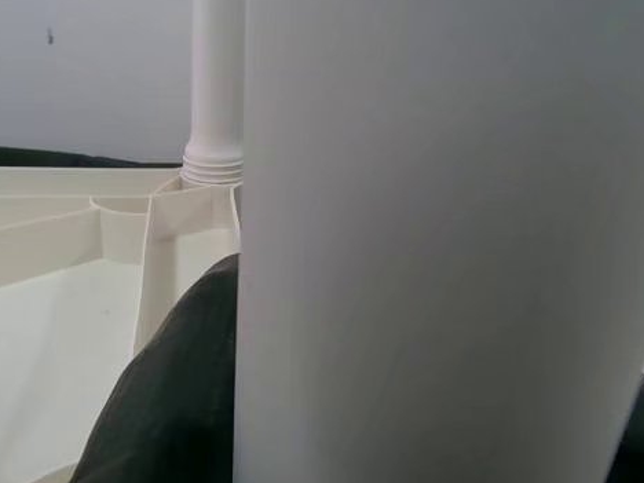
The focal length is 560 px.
**distance from point (47, 73) to point (200, 292) (cm)?**
48.5 cm

**Point (117, 46) is less than 30 cm from camera, true?**
No

**how about point (80, 251), is it farther than 20 cm from the camera**
Yes

**From the viewpoint of this shot, is point (552, 97) under 10 cm away?**
Yes

